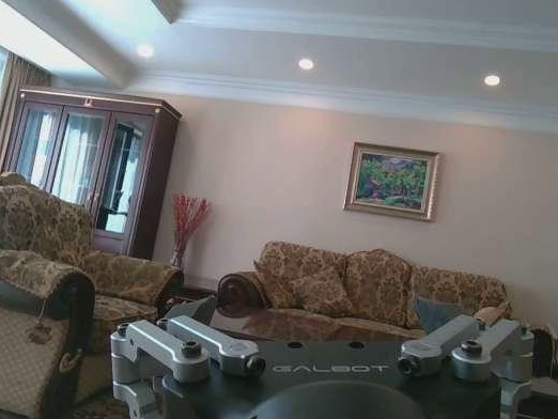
the spot at 467,149 depth value ... 3.8 m
d(the spot at 325,108, the spot at 311,230) ... 1.2 m
the spot at 325,108 distance from viewpoint ... 4.1 m
camera proximity the spot at 390,59 vs the spot at 311,230 ... The spot at 390,59
the spot at 261,66 z-depth ... 3.9 m
camera range to the spot at 362,74 ... 3.7 m
